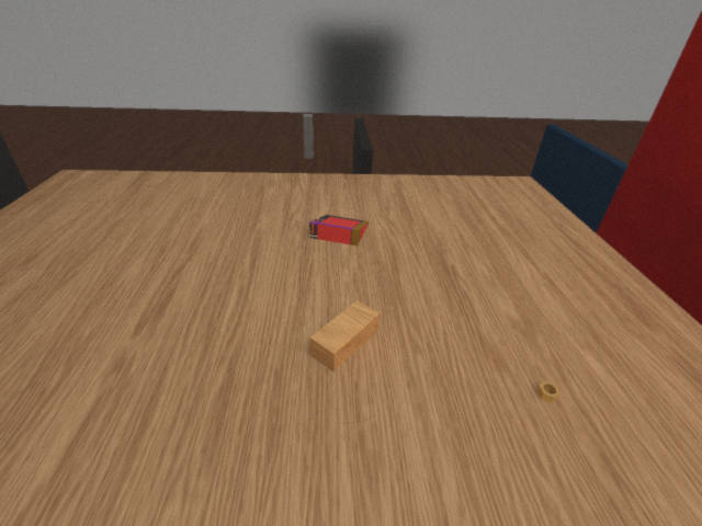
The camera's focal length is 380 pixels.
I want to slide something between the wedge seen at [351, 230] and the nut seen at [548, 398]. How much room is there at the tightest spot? about 23.7 cm
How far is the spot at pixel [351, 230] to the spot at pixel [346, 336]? about 17.0 cm
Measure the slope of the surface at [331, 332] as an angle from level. about 0°
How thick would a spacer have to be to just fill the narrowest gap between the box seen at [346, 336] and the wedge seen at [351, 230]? about 12.2 cm
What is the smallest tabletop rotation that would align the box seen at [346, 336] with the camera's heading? about 38°
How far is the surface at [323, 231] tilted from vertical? about 0°
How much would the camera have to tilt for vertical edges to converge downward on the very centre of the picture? about 55°
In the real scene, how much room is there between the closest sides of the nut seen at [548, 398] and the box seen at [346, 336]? about 13.0 cm
